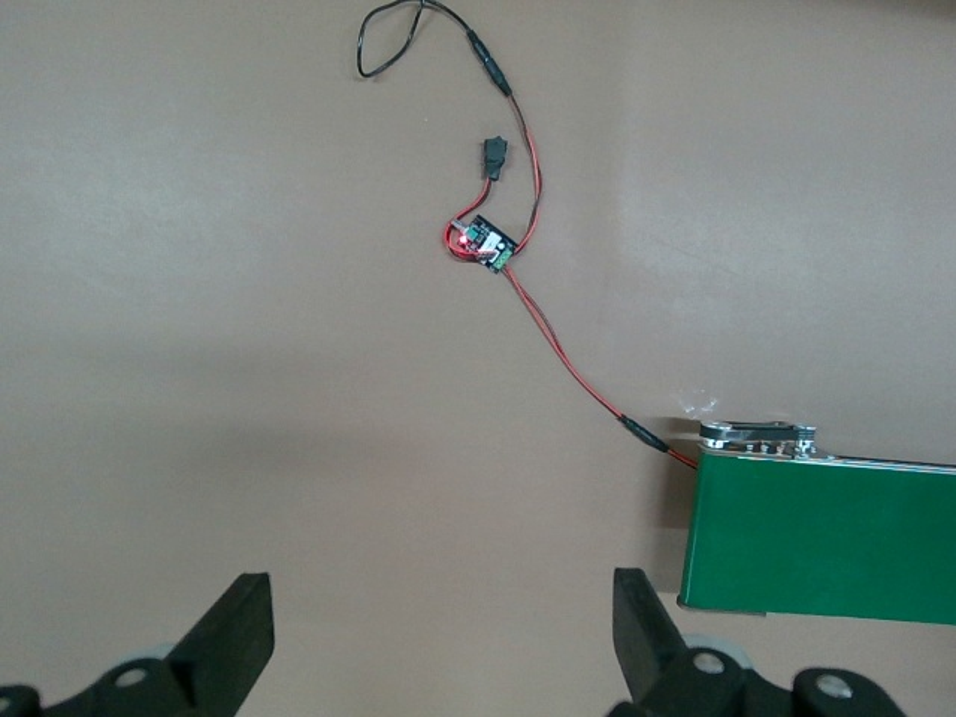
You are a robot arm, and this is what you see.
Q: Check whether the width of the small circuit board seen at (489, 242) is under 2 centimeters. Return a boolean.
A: false
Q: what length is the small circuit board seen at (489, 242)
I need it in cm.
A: approx. 5.0 centimeters
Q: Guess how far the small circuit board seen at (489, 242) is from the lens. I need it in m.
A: approx. 0.551 meters
